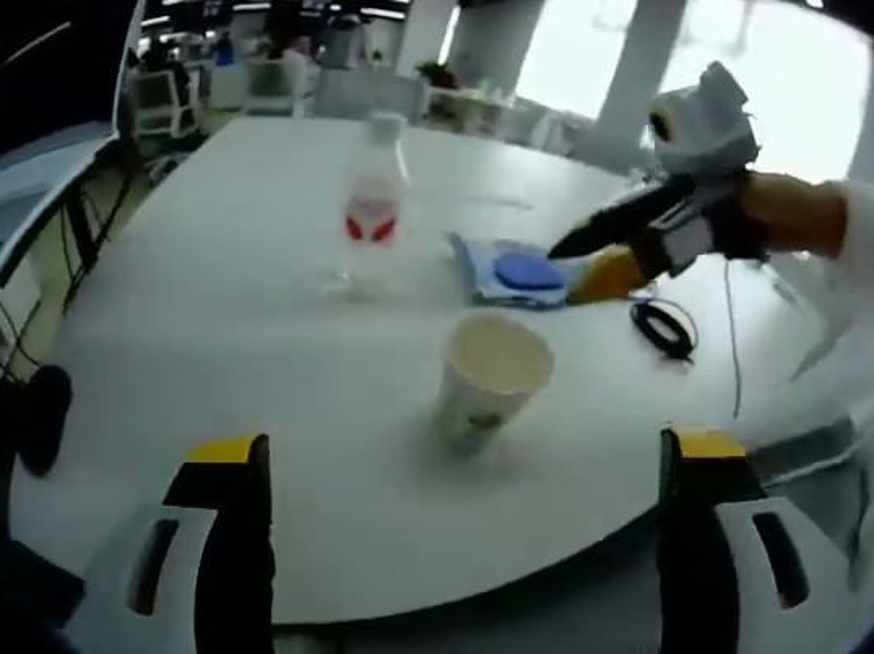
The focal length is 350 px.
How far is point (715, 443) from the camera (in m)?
0.074
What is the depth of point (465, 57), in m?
4.898
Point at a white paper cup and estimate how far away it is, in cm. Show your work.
Position in the image: (497, 362)
Edge pixels: (449, 342), (518, 411)
Size in the image = sqrt((518 - 449)**2 + (411 - 342)**2) = 98 px
Actual size ~ 6.1 cm
Distance = focal length * actual size / size in the image = 350 * 6.1 / 98 = 21.8 cm
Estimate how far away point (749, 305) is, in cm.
66.1
